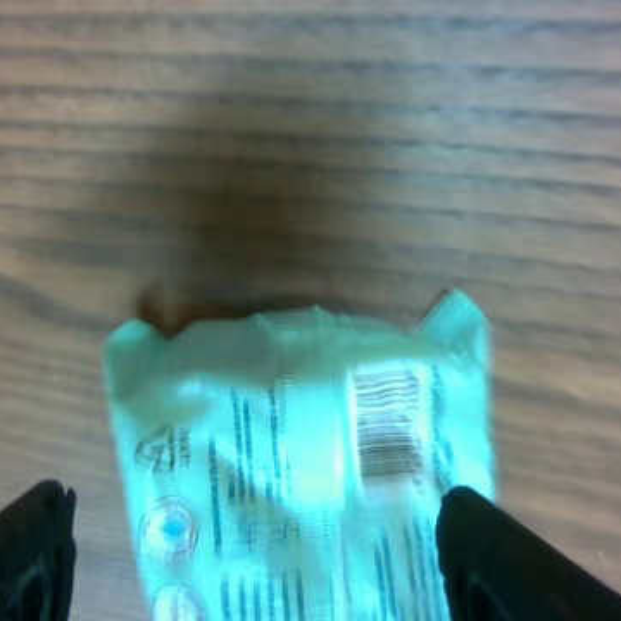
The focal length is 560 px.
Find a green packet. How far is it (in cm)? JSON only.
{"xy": [302, 430], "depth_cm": 11.3}
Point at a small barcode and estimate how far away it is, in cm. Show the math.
Location: (387, 399)
Endpoints: (385, 370), (394, 478)
Size in pixels = √((394 − 385)² + (478 − 370)²) = 108 px
Physical size ≈ 2.3 cm
Distance from the camera = focal length × physical size / size in pixels = 560 × 2.3 / 108 = 11.9 cm
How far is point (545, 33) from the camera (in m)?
0.112
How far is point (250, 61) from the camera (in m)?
0.118
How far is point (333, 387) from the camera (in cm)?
11.4
